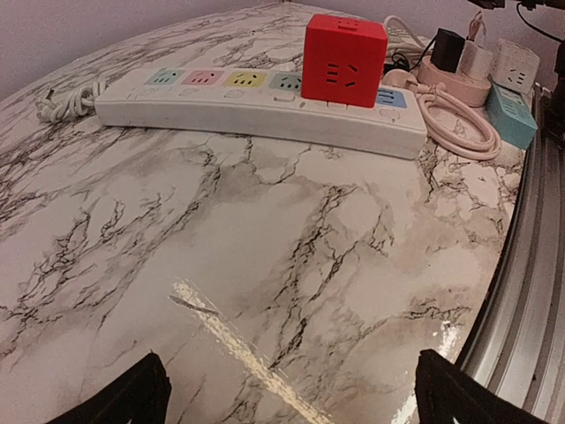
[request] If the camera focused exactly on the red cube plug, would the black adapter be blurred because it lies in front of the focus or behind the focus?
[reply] behind the focus
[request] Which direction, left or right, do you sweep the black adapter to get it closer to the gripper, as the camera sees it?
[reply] left
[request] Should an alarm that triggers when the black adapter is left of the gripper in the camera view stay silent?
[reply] yes
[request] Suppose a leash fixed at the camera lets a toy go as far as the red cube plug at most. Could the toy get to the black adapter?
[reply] no
